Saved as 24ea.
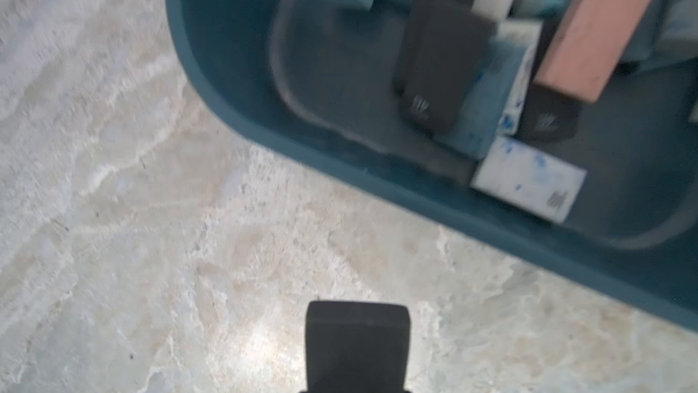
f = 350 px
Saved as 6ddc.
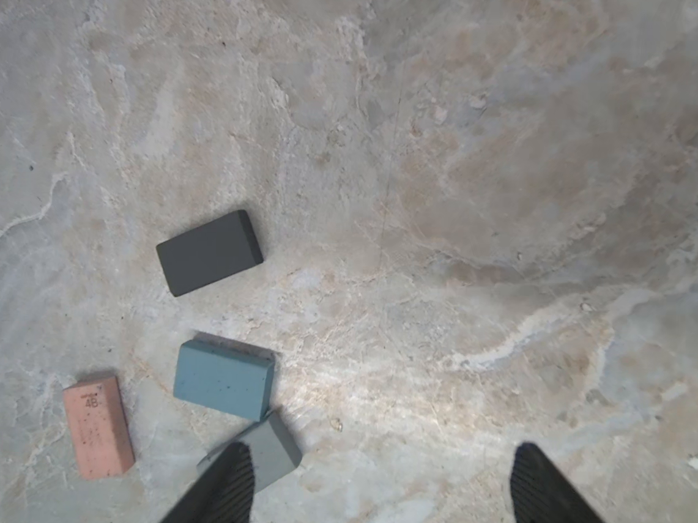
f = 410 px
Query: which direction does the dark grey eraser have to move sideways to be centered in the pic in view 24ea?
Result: left
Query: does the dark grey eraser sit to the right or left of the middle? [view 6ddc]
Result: left
